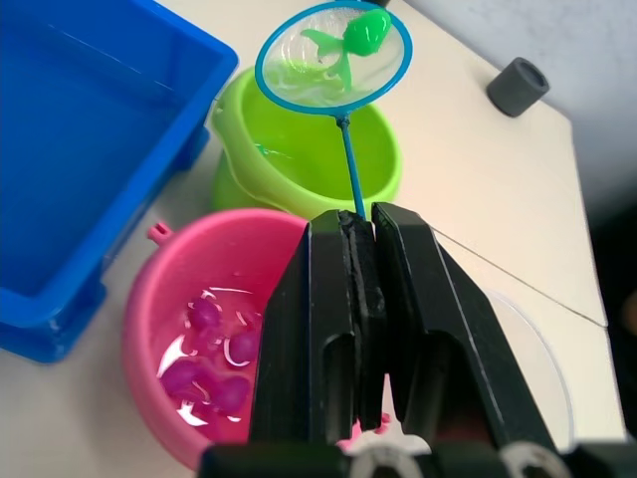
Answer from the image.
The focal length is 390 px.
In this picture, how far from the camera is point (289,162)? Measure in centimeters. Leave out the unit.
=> 28.3
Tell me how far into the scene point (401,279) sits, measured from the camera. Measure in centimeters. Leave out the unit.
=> 6.3
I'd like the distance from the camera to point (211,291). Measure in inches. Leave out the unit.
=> 8.5
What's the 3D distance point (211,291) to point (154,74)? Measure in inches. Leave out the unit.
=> 6.3
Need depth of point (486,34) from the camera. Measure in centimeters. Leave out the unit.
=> 58.4
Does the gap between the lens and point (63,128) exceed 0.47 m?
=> no
